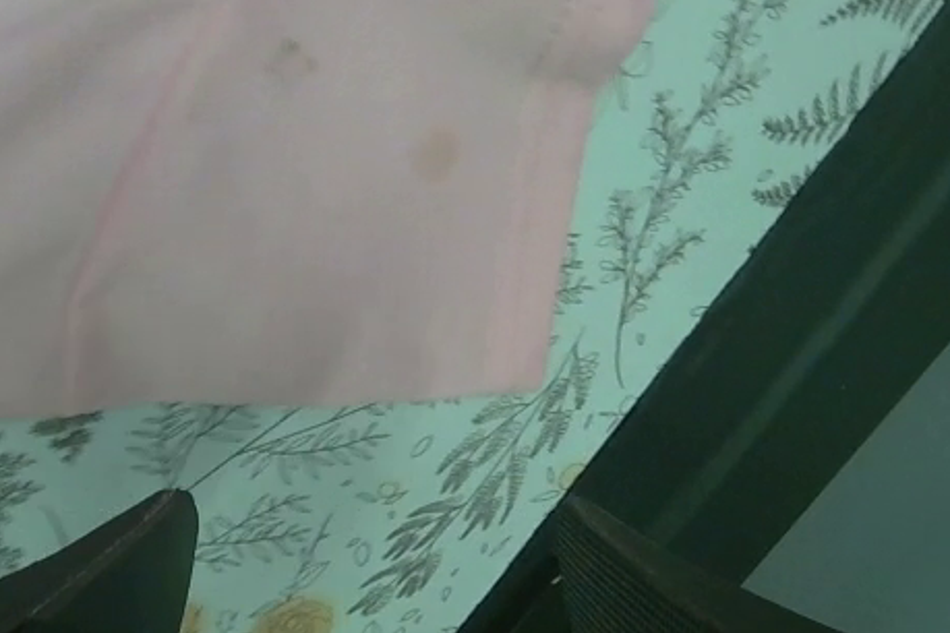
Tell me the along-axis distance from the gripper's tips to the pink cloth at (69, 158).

~2.4 inches

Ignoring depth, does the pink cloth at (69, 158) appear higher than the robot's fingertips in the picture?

Yes

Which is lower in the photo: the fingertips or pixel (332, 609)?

Pixel (332, 609)

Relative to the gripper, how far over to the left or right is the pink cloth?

Left by 2.4 inches

